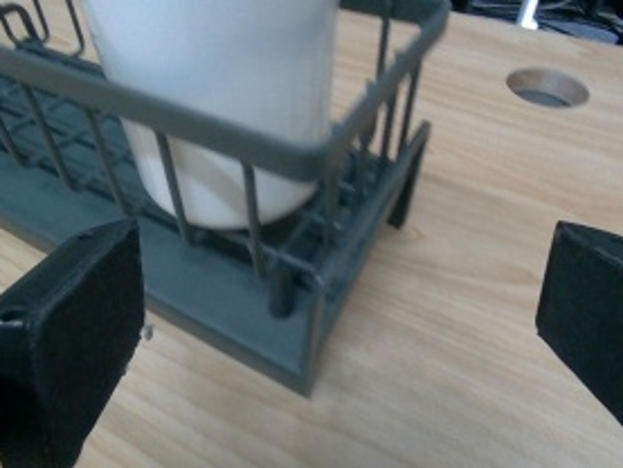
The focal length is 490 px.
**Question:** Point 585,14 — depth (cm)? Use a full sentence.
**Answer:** Point 585,14 sits 175.5cm from the camera.

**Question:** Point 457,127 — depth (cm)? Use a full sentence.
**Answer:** Point 457,127 sits 28.4cm from the camera.

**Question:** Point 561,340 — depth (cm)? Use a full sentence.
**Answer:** Point 561,340 sits 9.1cm from the camera.

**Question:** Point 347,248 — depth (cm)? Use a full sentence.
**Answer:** Point 347,248 sits 13.7cm from the camera.

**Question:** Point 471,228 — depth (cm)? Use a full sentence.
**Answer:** Point 471,228 sits 22.8cm from the camera.

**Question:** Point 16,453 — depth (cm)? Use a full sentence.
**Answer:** Point 16,453 sits 6.4cm from the camera.

